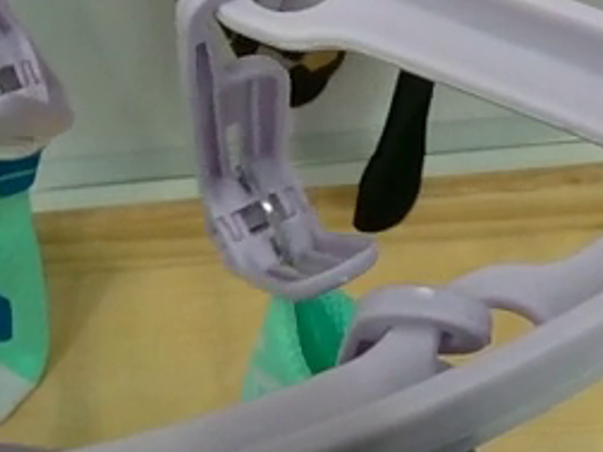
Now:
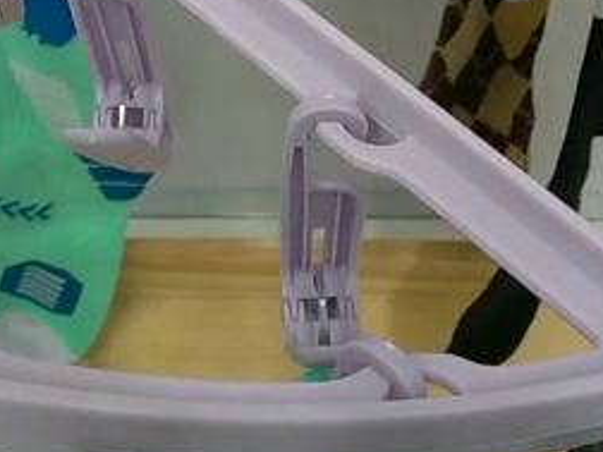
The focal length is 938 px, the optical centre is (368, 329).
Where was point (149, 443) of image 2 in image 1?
moved
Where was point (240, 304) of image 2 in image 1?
[215, 268]
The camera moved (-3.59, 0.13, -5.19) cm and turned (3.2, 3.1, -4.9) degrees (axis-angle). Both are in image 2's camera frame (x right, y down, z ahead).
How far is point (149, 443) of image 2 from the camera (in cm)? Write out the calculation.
Match in image 1: it moved, so can't triangulate
Depth ≈ 11.3 cm
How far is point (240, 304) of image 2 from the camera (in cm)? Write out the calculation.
Match in image 1: (215, 268)
Lens distortion: small
Without the rotation = (215, 268) rotated by (-3.2, -3.1, 4.9) degrees = (166, 305)
Disparity in x = 166 - 240 = -74 px
Pixels from centre = 166 - 368 = -202 px
Depth = (focal length · move right - pixels from centre · move ahead) / disparity = (938 · (-3.59) - (-202) · (-5.19)) / (-74) = (-3367.42 - 1048.38) / (-74) = -4415.8 / (-74) = 59.7 cm
